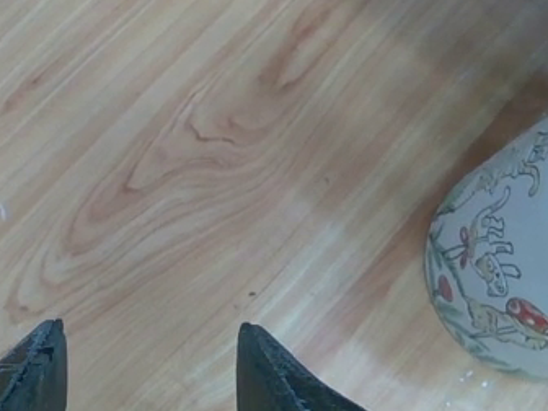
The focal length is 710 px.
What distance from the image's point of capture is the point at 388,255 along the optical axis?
323 millimetres

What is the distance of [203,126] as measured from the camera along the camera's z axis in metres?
0.326

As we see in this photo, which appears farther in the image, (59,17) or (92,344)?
(59,17)

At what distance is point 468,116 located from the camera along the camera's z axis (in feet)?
1.136

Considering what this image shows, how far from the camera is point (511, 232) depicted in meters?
0.246

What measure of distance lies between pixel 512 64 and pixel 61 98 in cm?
21.2

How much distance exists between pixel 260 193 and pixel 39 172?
100 millimetres

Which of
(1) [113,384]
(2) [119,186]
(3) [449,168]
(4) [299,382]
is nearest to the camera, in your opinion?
(4) [299,382]

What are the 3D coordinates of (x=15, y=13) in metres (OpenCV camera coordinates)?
(-0.123, -0.091, 0.326)

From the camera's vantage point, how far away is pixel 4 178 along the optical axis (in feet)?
1.001

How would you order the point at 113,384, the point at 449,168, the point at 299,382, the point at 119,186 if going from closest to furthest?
1. the point at 299,382
2. the point at 113,384
3. the point at 119,186
4. the point at 449,168

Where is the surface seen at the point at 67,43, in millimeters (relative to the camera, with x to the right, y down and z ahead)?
(-98, -77, 326)

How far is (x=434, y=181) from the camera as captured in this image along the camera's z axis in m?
0.335

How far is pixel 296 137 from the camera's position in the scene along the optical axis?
0.331m

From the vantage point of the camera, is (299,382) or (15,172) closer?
(299,382)

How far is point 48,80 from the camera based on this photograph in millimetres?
320

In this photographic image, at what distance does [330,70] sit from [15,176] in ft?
0.504

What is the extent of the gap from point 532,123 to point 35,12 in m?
0.237

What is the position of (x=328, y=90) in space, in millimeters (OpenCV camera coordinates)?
(23, -53, 339)

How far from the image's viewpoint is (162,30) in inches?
13.19

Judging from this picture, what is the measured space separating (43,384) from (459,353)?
244mm

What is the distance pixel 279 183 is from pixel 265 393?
218 mm

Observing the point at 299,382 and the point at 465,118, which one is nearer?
the point at 299,382
